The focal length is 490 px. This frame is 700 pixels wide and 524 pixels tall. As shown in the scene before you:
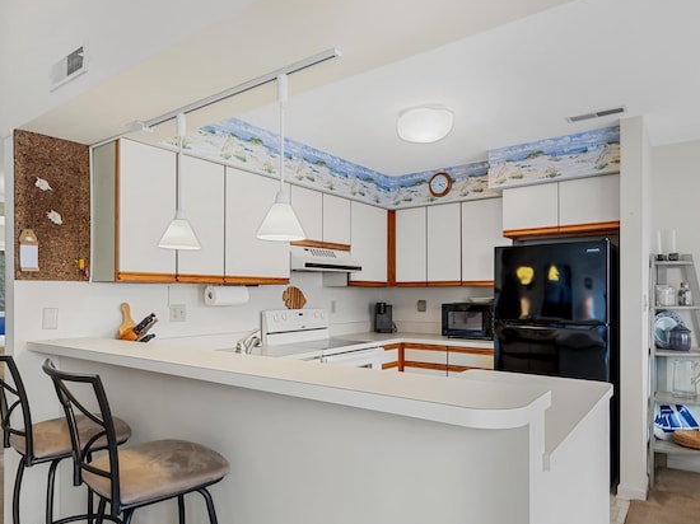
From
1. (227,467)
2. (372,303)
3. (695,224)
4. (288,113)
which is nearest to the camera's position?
(227,467)

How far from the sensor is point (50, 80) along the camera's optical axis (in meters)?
2.10

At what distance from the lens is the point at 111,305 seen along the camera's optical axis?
2.72 m

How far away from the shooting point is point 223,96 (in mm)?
1918

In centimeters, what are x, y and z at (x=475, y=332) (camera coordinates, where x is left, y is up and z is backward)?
(-104, -59, -405)

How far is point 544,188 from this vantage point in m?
3.64

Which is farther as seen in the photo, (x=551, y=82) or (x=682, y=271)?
(x=682, y=271)

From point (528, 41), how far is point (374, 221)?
7.98 ft

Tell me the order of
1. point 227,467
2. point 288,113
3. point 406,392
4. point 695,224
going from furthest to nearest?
point 695,224 → point 288,113 → point 227,467 → point 406,392

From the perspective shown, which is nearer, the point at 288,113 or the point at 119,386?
the point at 119,386

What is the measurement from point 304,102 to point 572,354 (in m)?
2.29

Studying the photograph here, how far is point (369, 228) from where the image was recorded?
4.39 meters

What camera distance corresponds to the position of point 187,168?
2.85m

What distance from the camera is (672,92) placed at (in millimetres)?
2708

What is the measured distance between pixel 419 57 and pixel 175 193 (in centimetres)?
151

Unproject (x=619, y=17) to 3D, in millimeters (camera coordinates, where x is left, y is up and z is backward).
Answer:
(-1075, 977, -1993)

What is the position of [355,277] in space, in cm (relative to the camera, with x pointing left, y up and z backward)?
(-5, -14, -421)

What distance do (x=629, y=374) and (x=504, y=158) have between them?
176cm

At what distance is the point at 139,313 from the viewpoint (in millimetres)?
2859

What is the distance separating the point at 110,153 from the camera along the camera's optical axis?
2530 millimetres

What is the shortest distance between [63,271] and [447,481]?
7.21 ft

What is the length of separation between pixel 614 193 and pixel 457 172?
1.30 metres

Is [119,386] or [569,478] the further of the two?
[119,386]
